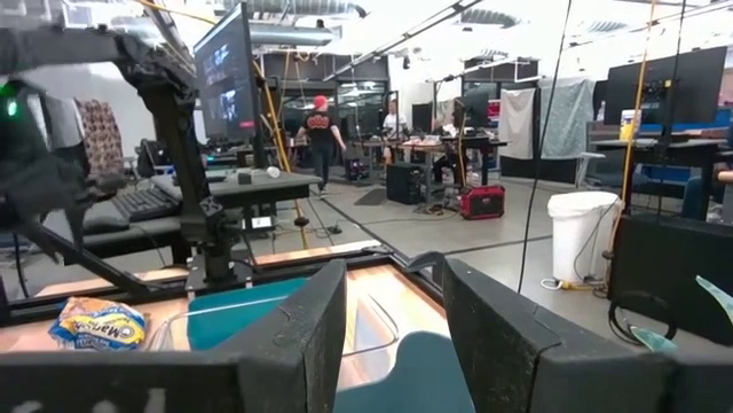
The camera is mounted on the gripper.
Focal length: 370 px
The extra depth of the spot at (356, 44) over the spot at (425, 394) is 5.38 metres.
The straight-line distance between the spot at (425, 394) and the spot at (376, 127) is 5.79 metres.
Checking the spot at (376, 127) against the spot at (648, 75), the one with less depth is the spot at (648, 75).
